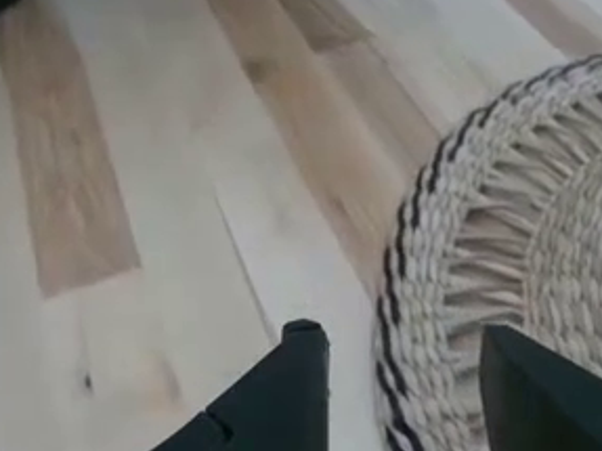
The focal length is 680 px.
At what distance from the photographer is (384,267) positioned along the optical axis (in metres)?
0.300

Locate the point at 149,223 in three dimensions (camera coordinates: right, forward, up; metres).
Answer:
(-0.072, 0.335, 0.001)

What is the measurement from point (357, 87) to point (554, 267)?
15.8 centimetres

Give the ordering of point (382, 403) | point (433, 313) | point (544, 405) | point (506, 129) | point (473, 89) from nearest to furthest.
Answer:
point (544, 405), point (382, 403), point (433, 313), point (506, 129), point (473, 89)

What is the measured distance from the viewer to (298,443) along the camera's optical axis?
74 millimetres

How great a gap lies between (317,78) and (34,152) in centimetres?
16.1

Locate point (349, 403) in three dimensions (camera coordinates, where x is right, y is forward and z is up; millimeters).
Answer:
(19, 264, -69)

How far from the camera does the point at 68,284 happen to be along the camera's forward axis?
0.315 m

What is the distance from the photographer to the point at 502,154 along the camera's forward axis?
337 mm

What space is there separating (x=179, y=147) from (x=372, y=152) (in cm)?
10.3

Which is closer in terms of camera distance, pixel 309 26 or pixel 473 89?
pixel 473 89

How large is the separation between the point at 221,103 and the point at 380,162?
101 millimetres

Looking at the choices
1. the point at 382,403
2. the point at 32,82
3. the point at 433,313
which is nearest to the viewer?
the point at 382,403

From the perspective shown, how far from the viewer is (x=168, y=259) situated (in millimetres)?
320

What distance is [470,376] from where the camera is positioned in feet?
0.857

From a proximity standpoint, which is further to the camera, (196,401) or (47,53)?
(47,53)

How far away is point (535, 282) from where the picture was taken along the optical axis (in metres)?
0.287

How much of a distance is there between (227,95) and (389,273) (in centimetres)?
15.6

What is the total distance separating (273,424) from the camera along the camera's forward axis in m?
0.072

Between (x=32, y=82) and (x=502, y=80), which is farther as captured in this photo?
(x=32, y=82)

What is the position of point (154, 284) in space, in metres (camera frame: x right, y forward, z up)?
(-0.065, 0.311, -0.027)

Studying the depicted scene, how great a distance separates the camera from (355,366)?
0.275m

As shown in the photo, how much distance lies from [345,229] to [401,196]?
1.35 inches
